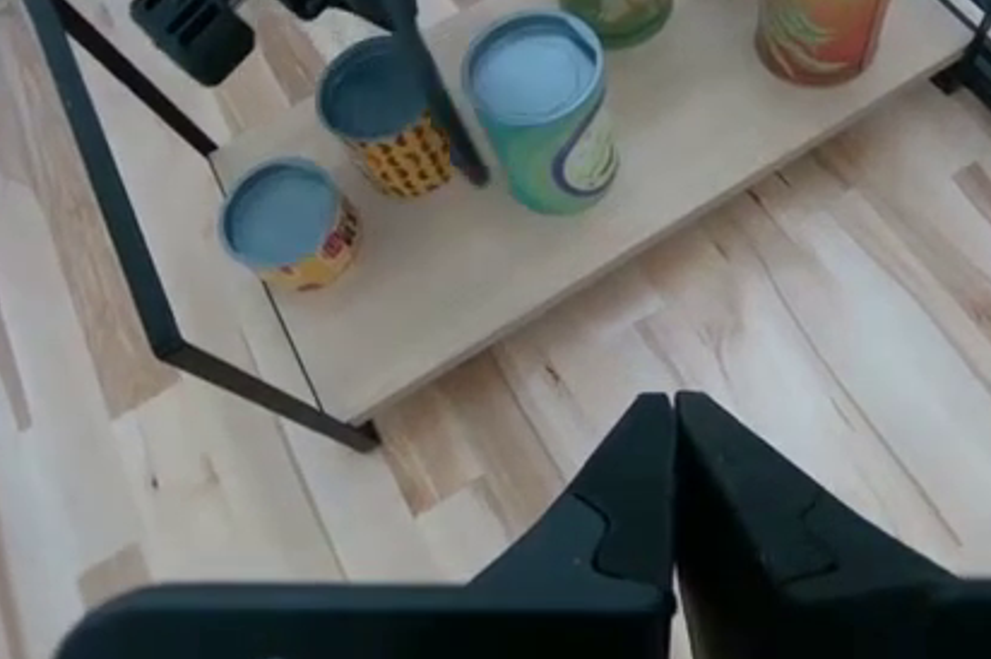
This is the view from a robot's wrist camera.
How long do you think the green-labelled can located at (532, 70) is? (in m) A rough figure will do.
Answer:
0.10 m.
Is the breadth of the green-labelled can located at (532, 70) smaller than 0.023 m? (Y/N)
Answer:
N.
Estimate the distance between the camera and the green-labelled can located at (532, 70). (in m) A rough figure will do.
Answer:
0.34 m.
